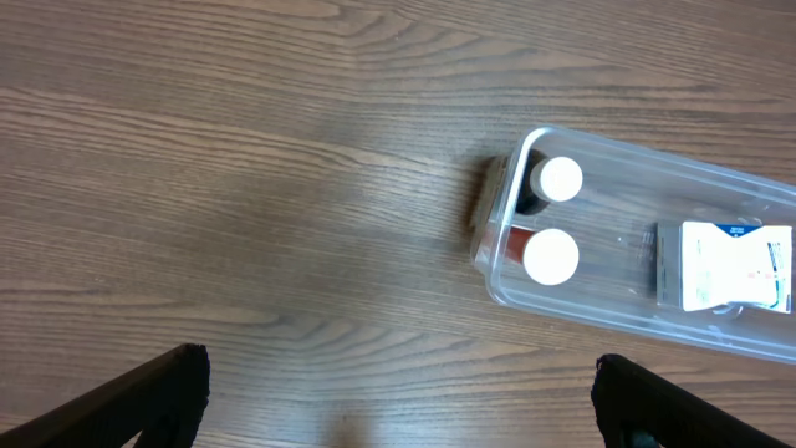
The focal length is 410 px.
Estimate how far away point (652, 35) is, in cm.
38.8
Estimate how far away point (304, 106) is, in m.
0.361
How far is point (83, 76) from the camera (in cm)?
34.2
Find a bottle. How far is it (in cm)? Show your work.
Location: (551, 255)
Edges: (541, 284), (543, 230)
Span in the image = sqrt((543 - 541)**2 + (284 - 230)**2) = 54 px
Real span ~ 3.3 cm
Distance from the camera = focal length * real span / span in the image = 410 * 3.3 / 54 = 25.1 cm
